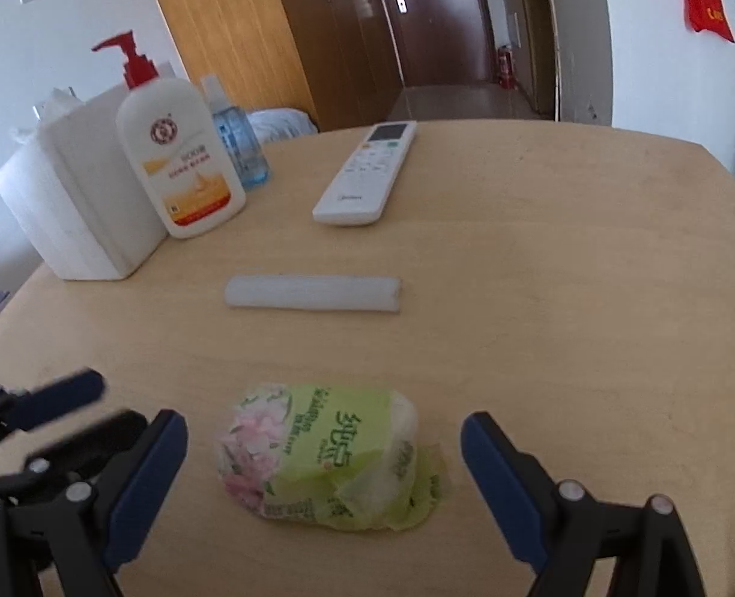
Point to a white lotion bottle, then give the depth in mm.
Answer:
[179,157], 256 mm

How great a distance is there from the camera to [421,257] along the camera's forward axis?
0.727 feet

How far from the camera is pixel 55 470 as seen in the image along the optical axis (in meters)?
0.079

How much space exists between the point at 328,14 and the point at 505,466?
7.319 feet

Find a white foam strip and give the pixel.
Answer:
(314, 295)

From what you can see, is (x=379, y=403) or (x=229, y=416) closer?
(x=379, y=403)

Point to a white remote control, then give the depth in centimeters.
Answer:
(365, 175), 27.6 centimeters

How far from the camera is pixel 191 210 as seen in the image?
0.944 ft

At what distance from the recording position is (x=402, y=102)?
3061 mm

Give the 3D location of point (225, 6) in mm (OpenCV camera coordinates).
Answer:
(-566, -1298, 1143)

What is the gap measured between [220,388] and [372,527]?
0.357ft

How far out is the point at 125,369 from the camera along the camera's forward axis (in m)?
0.200

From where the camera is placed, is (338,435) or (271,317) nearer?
(338,435)

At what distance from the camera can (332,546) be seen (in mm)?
113

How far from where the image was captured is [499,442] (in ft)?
0.306

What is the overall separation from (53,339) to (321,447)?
30.5cm

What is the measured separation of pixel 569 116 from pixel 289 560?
7.280ft

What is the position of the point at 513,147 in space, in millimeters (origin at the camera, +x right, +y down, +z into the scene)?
(144, -146, 317)

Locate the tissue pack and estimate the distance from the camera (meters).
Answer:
(329,457), 0.109 meters

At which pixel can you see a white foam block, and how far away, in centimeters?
[77, 205], 22.3 centimeters

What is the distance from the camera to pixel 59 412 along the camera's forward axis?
126 millimetres

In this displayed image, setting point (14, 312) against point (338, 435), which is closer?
point (338, 435)

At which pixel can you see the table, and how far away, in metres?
[563, 325], 0.166 metres
